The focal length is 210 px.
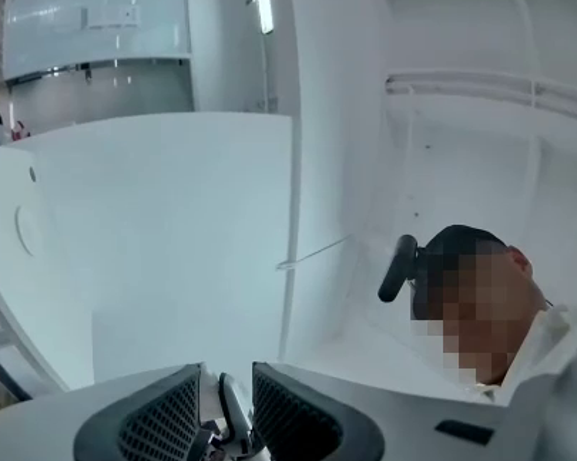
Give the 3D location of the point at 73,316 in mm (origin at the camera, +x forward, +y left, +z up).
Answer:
(516, 808, -324)

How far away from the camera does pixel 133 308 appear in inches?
36.58

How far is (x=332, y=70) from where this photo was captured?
1.49 metres

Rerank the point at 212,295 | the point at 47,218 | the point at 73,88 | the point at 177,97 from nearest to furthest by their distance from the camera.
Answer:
the point at 47,218 < the point at 212,295 < the point at 73,88 < the point at 177,97

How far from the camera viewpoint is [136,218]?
859 millimetres

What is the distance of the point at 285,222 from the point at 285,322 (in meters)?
0.98

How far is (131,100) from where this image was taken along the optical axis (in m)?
2.12

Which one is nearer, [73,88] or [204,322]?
[204,322]

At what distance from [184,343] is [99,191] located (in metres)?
1.12

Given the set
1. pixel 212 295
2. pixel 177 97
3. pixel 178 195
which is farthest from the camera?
pixel 177 97

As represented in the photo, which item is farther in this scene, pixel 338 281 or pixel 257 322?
pixel 338 281

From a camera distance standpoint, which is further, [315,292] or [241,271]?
[315,292]

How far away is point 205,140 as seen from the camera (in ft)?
3.37

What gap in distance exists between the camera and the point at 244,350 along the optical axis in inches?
66.42

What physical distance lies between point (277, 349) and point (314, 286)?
772mm

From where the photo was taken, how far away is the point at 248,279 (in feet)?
4.88

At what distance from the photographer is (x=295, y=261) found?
5.645 ft

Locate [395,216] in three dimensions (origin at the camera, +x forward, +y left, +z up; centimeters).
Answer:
(229.6, -113.4, 15.4)

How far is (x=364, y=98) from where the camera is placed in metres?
1.84

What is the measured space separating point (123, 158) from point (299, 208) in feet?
3.80

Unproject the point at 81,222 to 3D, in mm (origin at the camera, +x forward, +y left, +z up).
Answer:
(675, 898, 61)

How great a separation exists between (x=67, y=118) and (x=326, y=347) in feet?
14.57

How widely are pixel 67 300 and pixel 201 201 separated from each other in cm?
80.7
